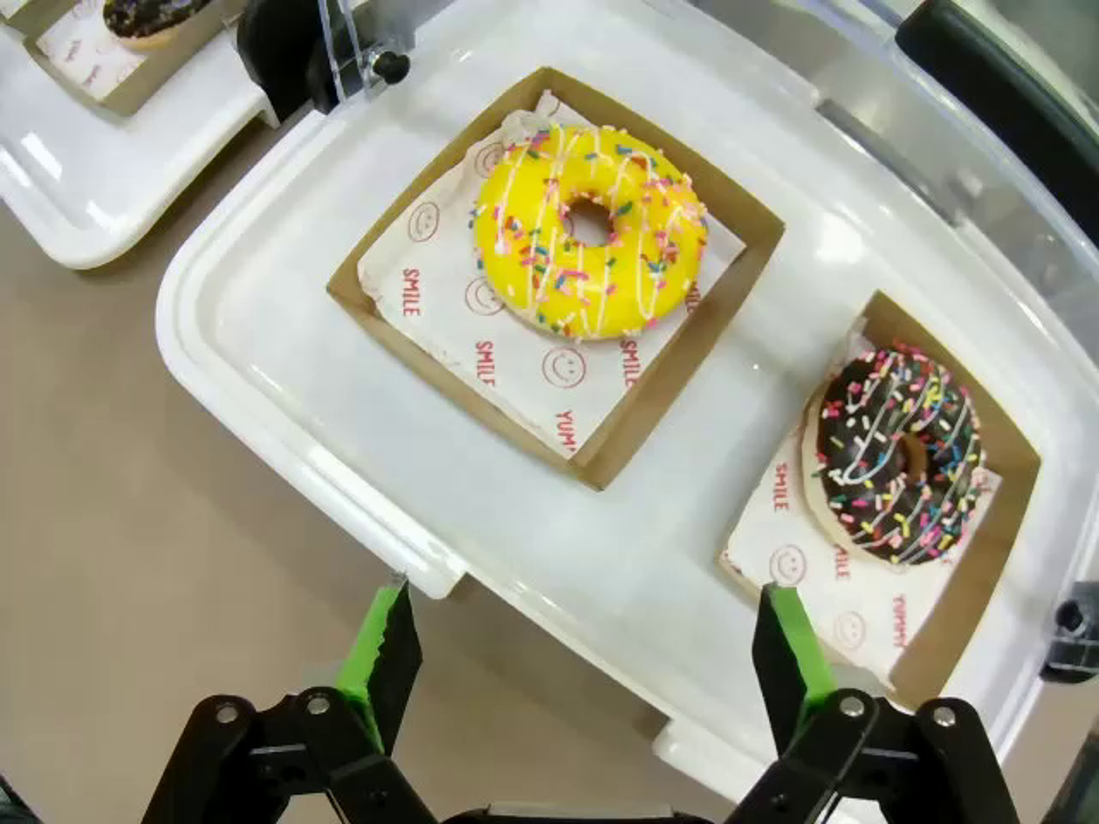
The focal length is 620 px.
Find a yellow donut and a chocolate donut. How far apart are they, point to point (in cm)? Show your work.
Yellow donut: at (577, 290), depth ≈ 22.6 cm
Chocolate donut: at (890, 447), depth ≈ 22.1 cm
Offset across the image ≈ 13.7 cm
Depth offset = 22.6 - 22.1 = 0.5 cm
Distance = √(offset across the image² + depth offset²) = √(13.7² + 0.5²) = 13.7 cm
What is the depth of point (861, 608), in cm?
24.8
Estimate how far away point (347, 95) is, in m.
0.23
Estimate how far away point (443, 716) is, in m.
0.23
